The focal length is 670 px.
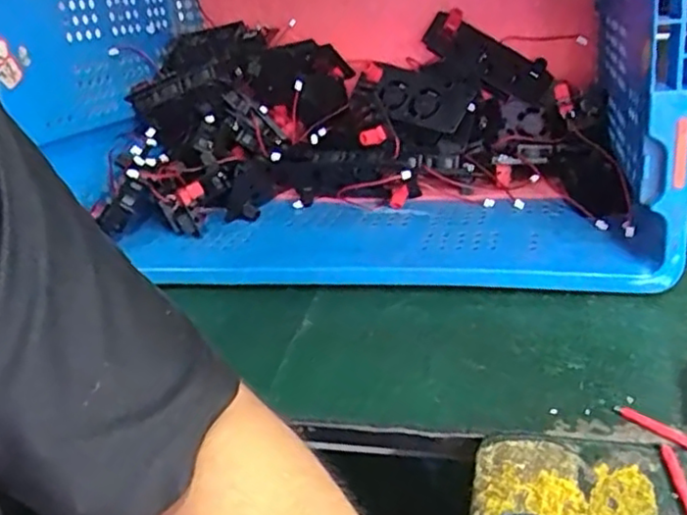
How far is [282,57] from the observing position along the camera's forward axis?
2.438 feet

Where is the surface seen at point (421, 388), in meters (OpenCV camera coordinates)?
(0.054, 0.089, 0.458)

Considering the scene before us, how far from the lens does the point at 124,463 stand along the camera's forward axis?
0.885 ft

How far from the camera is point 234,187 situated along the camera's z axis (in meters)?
0.702

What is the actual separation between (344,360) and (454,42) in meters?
0.414

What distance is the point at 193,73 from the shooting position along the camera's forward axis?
73.5 centimetres

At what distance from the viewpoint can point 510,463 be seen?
383mm

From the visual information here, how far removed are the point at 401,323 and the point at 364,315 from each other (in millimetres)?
34

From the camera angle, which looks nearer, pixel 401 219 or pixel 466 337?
pixel 466 337

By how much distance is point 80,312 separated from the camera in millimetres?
259

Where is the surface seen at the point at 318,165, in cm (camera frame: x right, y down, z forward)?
(-2.6, -9.9, 72.5)

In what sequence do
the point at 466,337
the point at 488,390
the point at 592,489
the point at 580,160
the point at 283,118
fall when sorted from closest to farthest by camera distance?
the point at 592,489, the point at 488,390, the point at 466,337, the point at 580,160, the point at 283,118

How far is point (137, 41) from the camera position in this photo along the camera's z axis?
76.6 centimetres

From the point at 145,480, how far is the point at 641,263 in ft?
1.282

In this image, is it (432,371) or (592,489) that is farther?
(432,371)

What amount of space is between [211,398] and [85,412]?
0.188 feet

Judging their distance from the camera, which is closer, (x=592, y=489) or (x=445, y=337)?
(x=592, y=489)

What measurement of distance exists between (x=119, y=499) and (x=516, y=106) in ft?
1.958

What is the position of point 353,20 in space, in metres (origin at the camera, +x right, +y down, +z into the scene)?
(0.011, -0.272, 0.767)

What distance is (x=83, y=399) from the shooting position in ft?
0.847

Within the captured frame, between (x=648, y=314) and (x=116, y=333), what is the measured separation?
15.25 inches

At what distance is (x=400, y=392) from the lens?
45.8cm

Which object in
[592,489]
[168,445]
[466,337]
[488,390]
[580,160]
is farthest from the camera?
[580,160]
